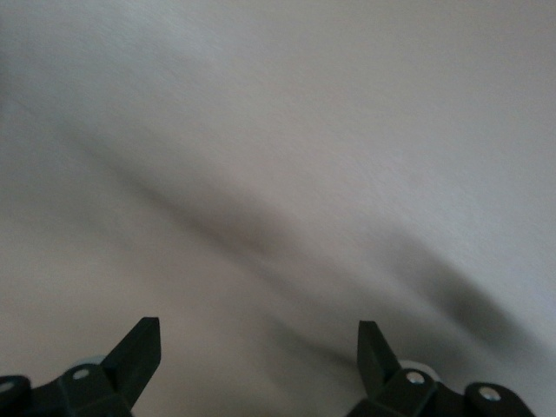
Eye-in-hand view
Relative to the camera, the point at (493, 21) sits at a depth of 20.6 cm.
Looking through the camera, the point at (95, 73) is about 21.0 cm away.
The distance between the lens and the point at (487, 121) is 21.9 cm.
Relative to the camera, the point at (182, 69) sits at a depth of 21.0 cm.
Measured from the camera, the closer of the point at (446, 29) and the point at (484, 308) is the point at (446, 29).
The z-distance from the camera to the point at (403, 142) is 22.1 cm.
